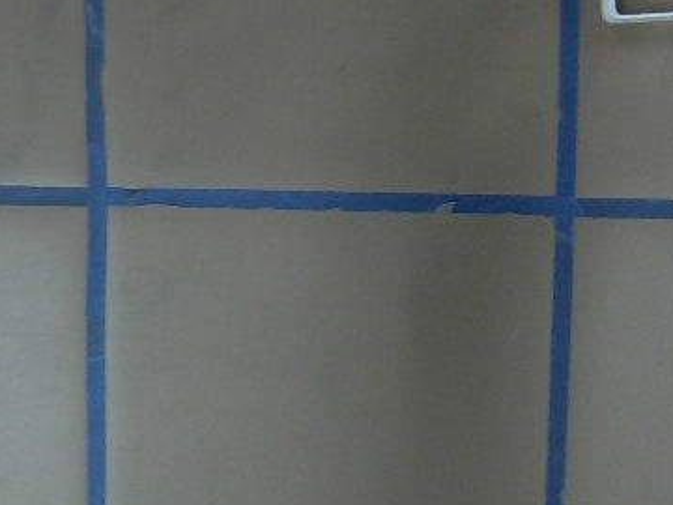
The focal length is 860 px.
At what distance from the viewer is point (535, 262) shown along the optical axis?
445mm

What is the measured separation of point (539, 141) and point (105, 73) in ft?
0.731

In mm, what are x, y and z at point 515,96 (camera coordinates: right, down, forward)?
(90, -79, 436)

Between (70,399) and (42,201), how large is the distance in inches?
4.12

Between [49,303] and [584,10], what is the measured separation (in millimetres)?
310

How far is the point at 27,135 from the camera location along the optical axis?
437mm

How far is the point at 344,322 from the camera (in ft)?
1.468

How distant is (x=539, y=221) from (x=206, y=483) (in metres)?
0.219

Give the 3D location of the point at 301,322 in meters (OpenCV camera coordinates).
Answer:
(-0.018, 0.036, 0.447)

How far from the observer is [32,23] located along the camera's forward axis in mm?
431

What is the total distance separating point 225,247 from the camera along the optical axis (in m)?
0.443

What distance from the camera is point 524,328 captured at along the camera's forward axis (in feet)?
1.470

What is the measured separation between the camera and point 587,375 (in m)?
0.451

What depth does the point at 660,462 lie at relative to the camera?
455 mm

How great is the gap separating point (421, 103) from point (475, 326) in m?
0.117

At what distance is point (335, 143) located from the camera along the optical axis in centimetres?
43.8

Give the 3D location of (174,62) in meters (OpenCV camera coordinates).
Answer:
(-0.082, -0.097, 0.434)

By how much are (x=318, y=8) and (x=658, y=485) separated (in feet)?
0.985
